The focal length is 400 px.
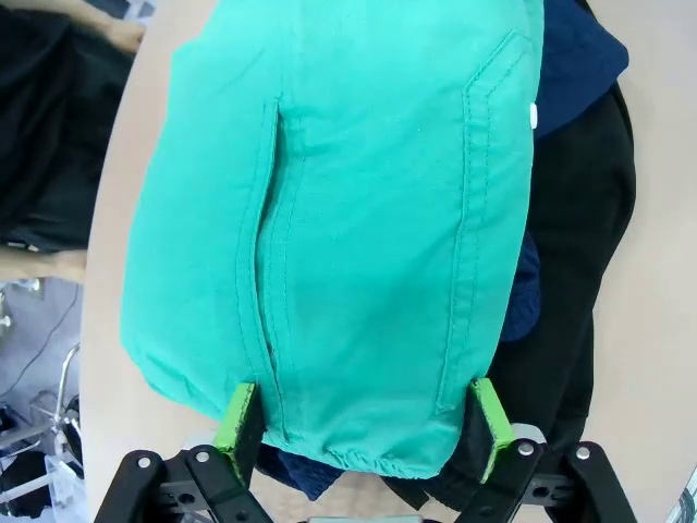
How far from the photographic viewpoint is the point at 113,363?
1.065 ft

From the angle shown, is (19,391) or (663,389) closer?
(663,389)

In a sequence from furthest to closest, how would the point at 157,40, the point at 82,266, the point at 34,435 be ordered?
the point at 34,435 → the point at 82,266 → the point at 157,40

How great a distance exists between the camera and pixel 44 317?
4.989ft

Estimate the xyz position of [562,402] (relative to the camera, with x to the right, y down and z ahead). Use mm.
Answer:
(131, 85, 208)

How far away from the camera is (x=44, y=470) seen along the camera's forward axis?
4.922ft

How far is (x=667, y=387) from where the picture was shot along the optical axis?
0.213 meters

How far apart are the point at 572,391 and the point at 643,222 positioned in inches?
4.98

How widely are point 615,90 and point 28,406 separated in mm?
2615

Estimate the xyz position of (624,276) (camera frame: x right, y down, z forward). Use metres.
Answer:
(0.188, 0.008, 0.224)

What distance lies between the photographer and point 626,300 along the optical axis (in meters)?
0.224

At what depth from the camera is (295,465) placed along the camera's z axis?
214mm

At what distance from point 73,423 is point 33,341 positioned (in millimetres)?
593

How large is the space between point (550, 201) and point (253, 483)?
30.8 centimetres

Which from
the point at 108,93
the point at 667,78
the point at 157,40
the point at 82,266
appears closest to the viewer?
the point at 667,78

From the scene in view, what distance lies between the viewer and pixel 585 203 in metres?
0.202

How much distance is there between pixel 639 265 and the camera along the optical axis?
0.724 ft

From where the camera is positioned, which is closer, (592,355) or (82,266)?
(592,355)

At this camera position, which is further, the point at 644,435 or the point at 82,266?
the point at 82,266

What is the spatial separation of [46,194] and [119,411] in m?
0.298

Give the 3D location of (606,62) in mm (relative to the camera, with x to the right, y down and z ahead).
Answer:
(154, -121, 179)

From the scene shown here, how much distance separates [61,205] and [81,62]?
19.2cm

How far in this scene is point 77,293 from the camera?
1442 mm
